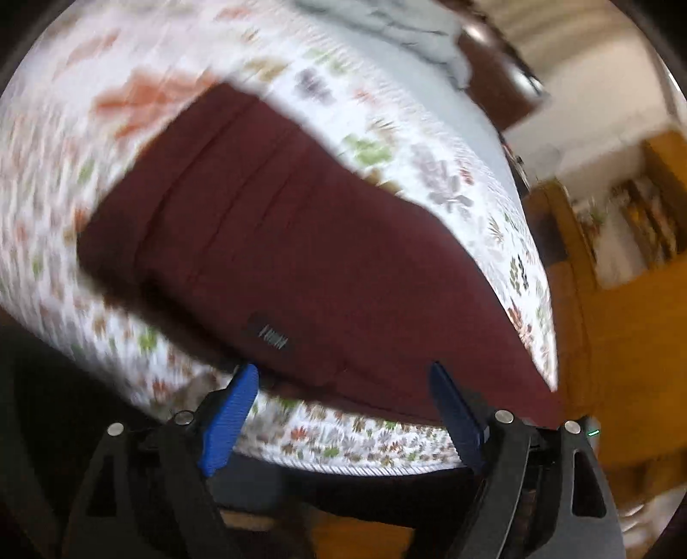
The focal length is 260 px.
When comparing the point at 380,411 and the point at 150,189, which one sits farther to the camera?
the point at 380,411

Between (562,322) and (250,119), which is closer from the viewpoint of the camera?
(250,119)

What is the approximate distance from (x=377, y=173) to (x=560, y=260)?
1.917 metres

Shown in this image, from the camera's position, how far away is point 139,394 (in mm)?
113

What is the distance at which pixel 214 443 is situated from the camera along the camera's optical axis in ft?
0.209

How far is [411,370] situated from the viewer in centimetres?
21.5

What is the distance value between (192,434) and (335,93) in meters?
0.437

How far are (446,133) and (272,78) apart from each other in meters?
0.513

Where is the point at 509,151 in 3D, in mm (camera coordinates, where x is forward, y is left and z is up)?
(1514, -1298, 1099)

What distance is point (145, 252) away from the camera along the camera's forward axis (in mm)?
110

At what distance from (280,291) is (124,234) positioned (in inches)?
3.97

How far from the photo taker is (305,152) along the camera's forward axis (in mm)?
191

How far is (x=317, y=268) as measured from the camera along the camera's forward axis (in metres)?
0.178

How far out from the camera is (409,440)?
8.77 inches

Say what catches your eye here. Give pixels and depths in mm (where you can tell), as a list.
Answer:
- small label [269, 336]: 147 mm
- dark wooden headboard [499, 73]

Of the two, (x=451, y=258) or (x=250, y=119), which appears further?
(x=451, y=258)

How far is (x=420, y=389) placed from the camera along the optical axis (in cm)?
21.8

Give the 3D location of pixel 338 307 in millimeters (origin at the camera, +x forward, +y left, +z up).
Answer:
(181, 3, -10)
